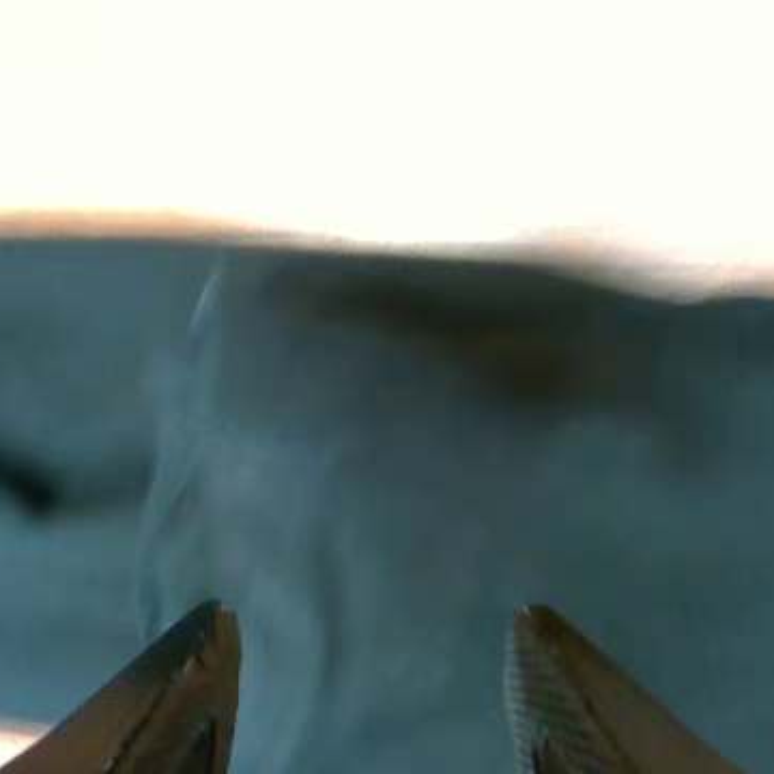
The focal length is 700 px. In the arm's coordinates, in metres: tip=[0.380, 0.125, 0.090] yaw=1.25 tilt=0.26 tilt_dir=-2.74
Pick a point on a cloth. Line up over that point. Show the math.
Cloth: at (379, 448)
Spot straight below the gripper: (434, 432)
Error right in the image: about -0.015 m
Error up in the image: about -0.006 m
Image right, in the arm's axes = (cos(yaw), sin(yaw)) = (cos(1.25), sin(1.25)) = (0.315, 0.949)
Image up, in the arm's axes = (-sin(yaw), cos(yaw)) = (-0.949, 0.315)
Move = error right * image right + error up * image up = -0.015 * (0.315, 0.949) + (-0.006) * (-0.949, 0.315) = (0.001, -0.016) m
Target = tip + move = (0.380, 0.125) + (0.001, -0.016) = (0.381, 0.109) m
Distance to move = sqrt(0.001^2 + (-0.016)^2) = 0.016 m
Lined up already (within 0.02 m)? 0.016 < 0.02, so yes
